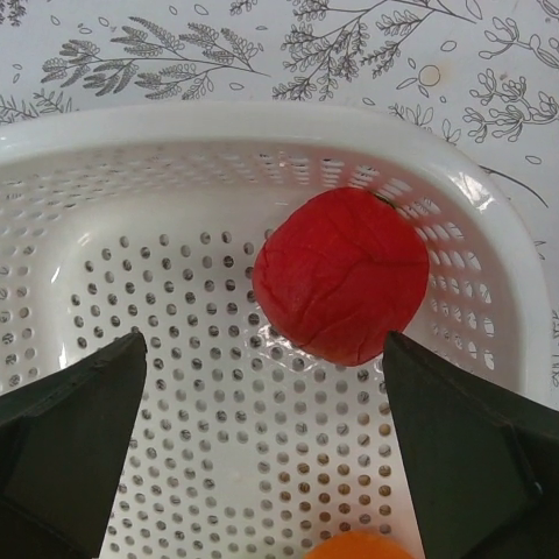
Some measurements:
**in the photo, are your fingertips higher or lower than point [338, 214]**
Lower

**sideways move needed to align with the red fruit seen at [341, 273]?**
Right: 0.026 m

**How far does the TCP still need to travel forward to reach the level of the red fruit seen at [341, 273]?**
0.022 m

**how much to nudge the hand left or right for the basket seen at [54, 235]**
Left: 0.106 m

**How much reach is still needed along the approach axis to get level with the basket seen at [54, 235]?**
0.084 m

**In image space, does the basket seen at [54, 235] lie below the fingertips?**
No

